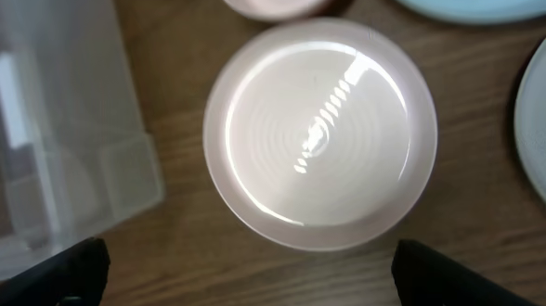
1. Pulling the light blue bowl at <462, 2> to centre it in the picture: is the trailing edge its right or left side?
right
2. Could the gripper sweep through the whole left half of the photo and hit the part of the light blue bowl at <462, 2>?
no
